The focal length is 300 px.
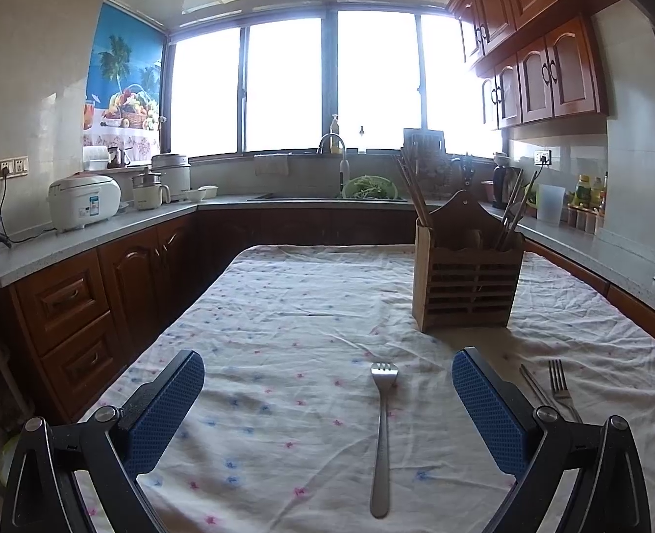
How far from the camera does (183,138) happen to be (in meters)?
2.075

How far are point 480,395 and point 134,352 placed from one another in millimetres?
1244

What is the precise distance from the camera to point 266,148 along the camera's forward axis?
206.7 cm

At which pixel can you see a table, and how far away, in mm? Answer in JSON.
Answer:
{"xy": [290, 314], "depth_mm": 435}

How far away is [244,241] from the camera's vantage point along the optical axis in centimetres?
148.9

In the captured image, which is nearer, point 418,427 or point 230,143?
point 418,427

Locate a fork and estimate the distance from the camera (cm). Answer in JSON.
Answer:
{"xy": [382, 432], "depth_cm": 22.6}

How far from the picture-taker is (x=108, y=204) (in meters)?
1.041

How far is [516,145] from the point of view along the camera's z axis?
1738 mm

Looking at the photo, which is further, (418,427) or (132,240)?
(132,240)

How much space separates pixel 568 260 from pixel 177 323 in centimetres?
91.1

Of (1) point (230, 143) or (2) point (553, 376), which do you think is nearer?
(2) point (553, 376)

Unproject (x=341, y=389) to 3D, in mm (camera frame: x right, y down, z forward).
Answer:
(14, 121, 281)

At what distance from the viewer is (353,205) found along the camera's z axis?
1.374 m

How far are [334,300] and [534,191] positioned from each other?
3.520ft

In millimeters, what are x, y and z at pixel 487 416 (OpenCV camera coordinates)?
(50, 46, 76)

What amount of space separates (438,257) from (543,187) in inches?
39.48

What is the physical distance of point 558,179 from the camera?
1.265 metres

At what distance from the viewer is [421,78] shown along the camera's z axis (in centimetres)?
178.6
